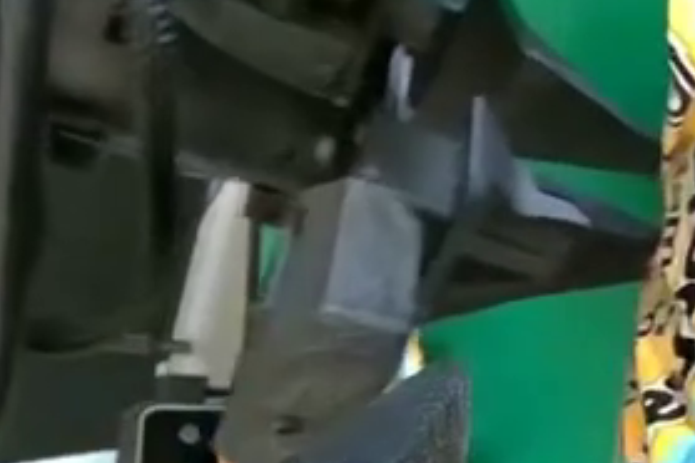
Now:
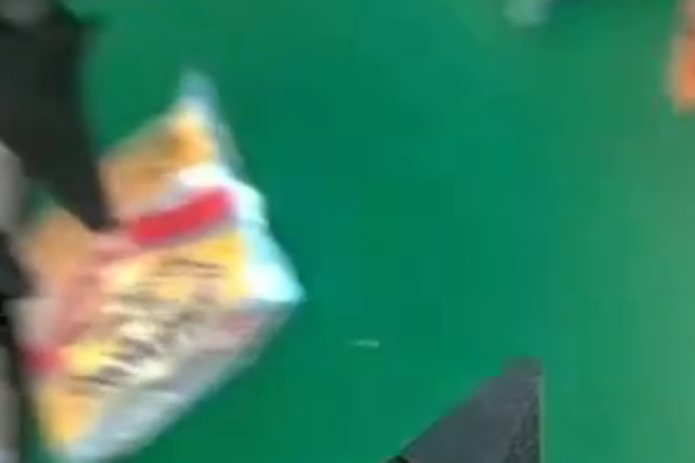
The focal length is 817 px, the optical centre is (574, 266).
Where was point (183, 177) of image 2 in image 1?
hidden
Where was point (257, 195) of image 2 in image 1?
hidden
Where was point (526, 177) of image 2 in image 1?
out of view
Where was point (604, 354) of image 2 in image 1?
out of view
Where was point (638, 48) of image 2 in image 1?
out of view
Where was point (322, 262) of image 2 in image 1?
out of view
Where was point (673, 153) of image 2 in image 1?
out of view
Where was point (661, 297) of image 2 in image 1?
out of view
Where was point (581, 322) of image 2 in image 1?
out of view
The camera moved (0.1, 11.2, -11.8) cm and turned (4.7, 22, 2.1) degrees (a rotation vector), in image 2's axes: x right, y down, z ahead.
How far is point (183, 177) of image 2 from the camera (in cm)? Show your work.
In image 1: hidden, so can't triangulate
Depth: about 34.0 cm
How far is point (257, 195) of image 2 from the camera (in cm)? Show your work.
In image 1: hidden, so can't triangulate
Depth: about 36.1 cm
